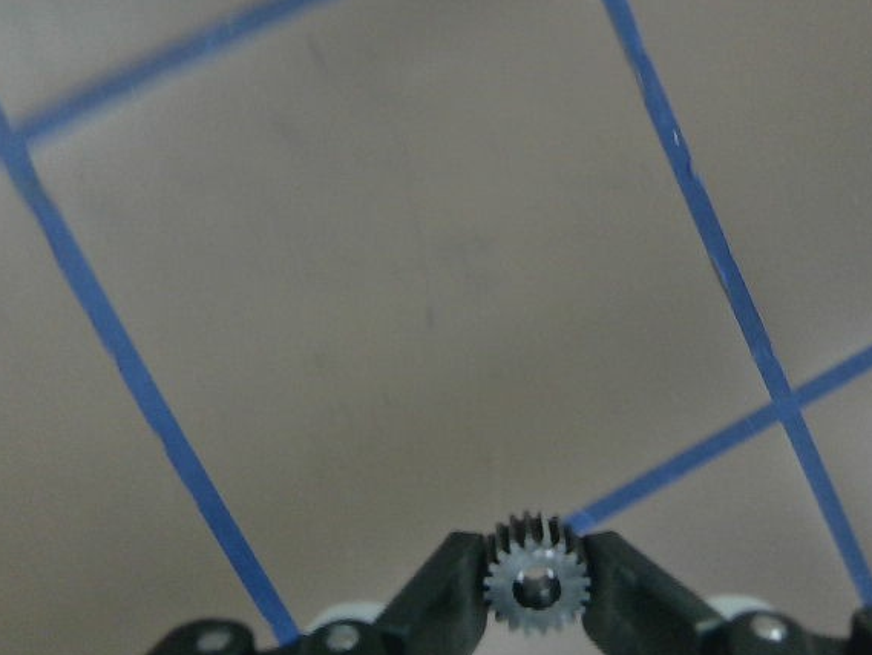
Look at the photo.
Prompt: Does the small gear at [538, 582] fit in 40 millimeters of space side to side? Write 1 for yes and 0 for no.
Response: 1

